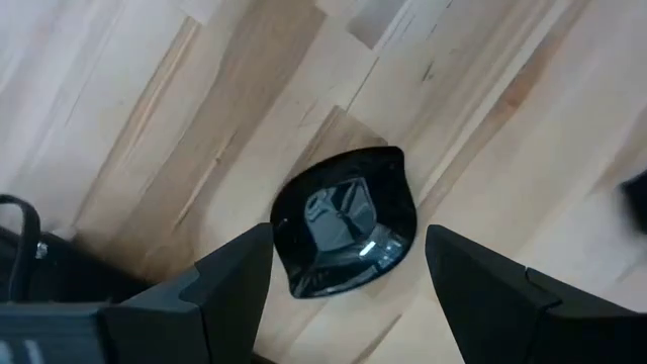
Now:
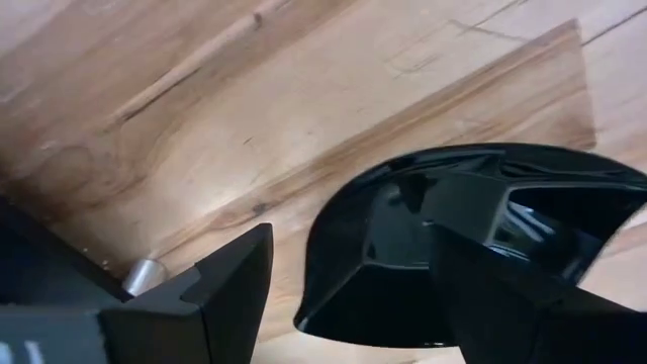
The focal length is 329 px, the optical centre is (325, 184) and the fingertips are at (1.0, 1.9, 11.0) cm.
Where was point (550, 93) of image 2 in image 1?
[350, 131]
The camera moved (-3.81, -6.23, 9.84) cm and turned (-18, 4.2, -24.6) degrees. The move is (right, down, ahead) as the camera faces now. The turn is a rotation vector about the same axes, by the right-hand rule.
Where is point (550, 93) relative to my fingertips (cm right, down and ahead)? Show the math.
Match in image 1: (350, 131)
Lens distortion: small
With the camera's turn undone = (350, 131) rotated by (18, -4.2, 24.6) degrees = (373, 32)
Disparity in x = 373 - 550 = -177 px
Pixels from centre = 373 - 325 = 48 px
Depth = (focal length * move right - pixels from centre * move ahead) / disparity = (329 * (-3.81) - 48 * 9.84) / (-177) = (-1253.49 - 472.32) / (-177) = -1725.81 / (-177) = 9.8 cm
Right of the camera = (x - centre x) * depth / focal length = (550 - 325) * 9.8 / 329 = 6.7 cm
Down from the camera = (y - centre y) * depth / focal length = (93 - 184) * 9.8 / 329 = -2.7 cm
Offset = (right, down, depth) - fingertips = (6.7, -2.7, 9.8) - (1.0, 1.9, 11.0) = (5.7, -4.6, -1.2) cm
Between the fingers? no
